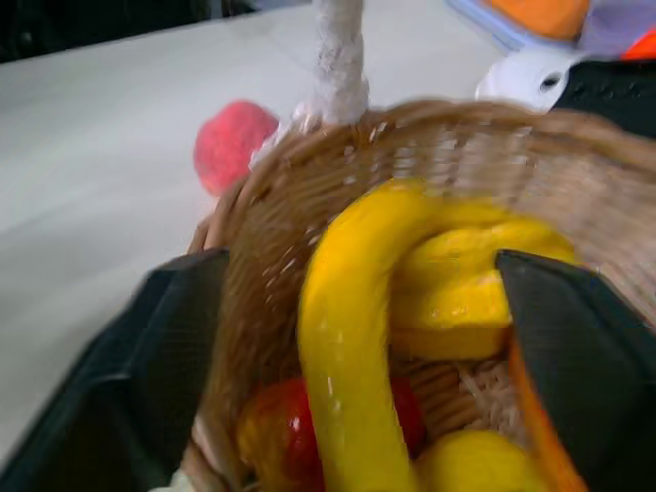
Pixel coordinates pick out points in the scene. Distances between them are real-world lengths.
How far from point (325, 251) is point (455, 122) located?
3.43 inches

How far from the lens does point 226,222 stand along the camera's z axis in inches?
5.51

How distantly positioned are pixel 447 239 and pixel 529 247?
0.124 feet

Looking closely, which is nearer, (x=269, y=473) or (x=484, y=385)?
(x=269, y=473)

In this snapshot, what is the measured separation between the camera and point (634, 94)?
229mm

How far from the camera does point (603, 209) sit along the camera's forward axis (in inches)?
7.06

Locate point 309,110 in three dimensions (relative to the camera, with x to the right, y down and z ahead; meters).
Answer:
(-0.006, -0.057, 0.169)

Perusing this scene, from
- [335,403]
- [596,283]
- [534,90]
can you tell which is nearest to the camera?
[596,283]

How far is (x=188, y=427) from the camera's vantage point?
0.07 metres

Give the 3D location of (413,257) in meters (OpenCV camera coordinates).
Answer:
(0.040, 0.005, 0.178)

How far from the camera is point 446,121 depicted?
18.2cm

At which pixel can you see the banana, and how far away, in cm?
(353, 349), 13.0 cm

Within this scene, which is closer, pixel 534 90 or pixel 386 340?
pixel 386 340

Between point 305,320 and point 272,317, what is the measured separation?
0.150ft

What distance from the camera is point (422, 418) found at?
180 mm

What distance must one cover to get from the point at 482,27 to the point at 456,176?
363mm

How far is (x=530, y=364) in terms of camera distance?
0.09m

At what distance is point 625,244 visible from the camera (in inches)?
6.87
